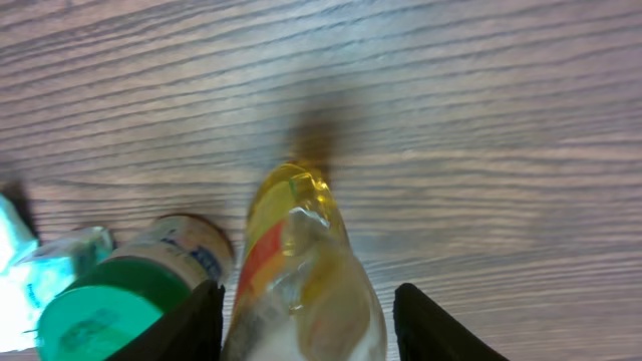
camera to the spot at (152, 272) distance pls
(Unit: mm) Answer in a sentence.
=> The picture puts the spot at (152, 272) at a depth of 150 mm.
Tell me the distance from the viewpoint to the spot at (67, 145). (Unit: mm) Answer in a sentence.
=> The z-distance from the camera to the spot at (67, 145) is 205 mm.
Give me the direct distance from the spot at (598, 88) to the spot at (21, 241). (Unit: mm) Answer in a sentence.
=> In the real scene, the spot at (598, 88) and the spot at (21, 241) are separated by 369 mm, point to point.
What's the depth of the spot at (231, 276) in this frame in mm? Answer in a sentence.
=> The camera is separated from the spot at (231, 276) by 222 mm.
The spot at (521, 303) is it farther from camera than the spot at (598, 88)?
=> Yes
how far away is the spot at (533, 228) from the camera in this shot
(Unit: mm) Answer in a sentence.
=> From the viewpoint of this photo, the spot at (533, 228) is 211 mm away.
